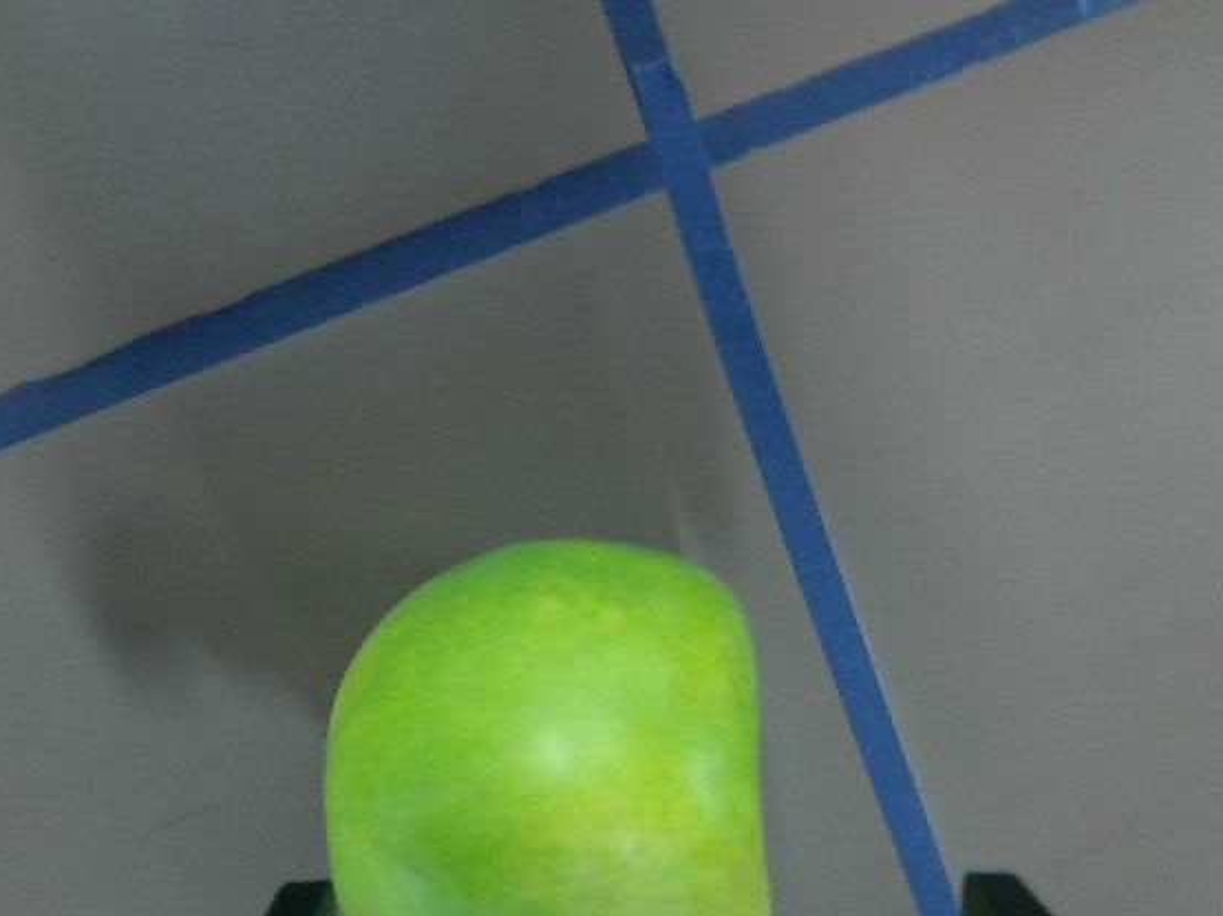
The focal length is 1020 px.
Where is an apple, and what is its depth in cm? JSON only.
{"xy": [544, 795], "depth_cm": 14.6}
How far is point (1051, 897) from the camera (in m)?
0.252
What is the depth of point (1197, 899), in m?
0.262
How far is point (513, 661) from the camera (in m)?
0.151
